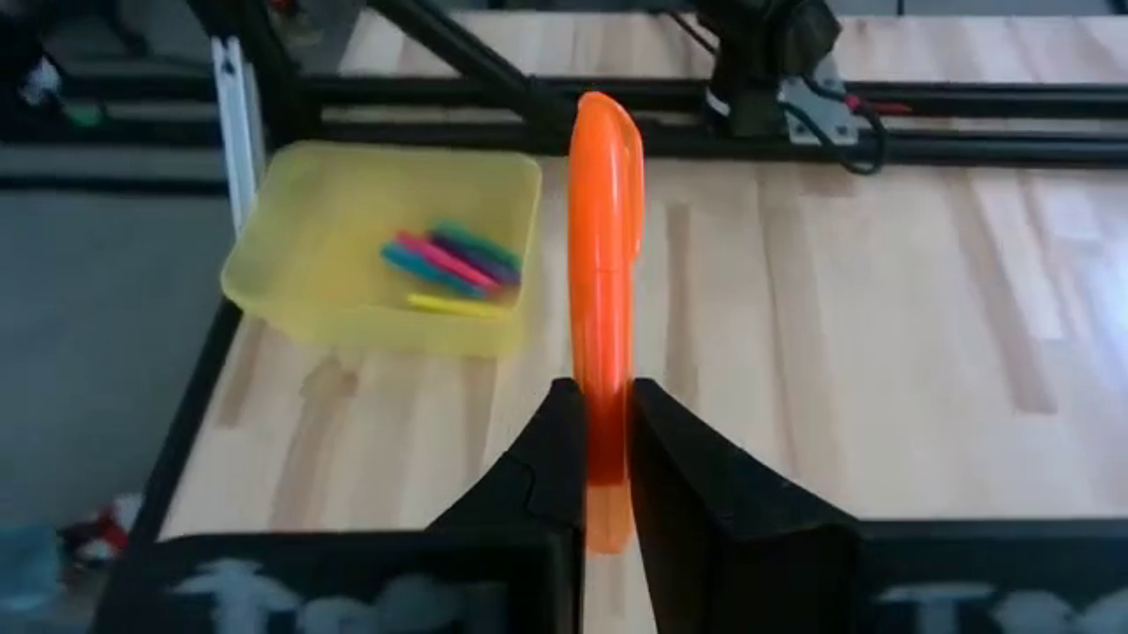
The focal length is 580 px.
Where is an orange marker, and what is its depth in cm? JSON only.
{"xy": [605, 157], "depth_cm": 10.6}
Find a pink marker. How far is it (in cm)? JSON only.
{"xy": [416, 245], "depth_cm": 42.2}
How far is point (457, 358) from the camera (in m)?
0.385
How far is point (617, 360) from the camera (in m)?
0.104
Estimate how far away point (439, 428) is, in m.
0.363
